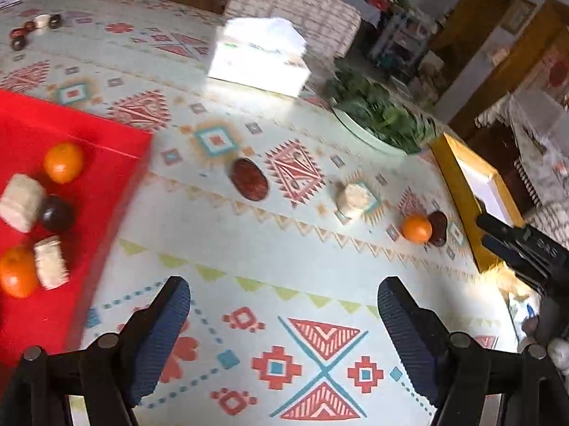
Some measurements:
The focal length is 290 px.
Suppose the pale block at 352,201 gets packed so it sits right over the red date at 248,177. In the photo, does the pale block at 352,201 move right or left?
Left
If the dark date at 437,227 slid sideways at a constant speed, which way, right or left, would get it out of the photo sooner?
Right
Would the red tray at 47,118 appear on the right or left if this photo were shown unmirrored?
Left
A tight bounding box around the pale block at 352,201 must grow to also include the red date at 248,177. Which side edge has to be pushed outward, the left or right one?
Left
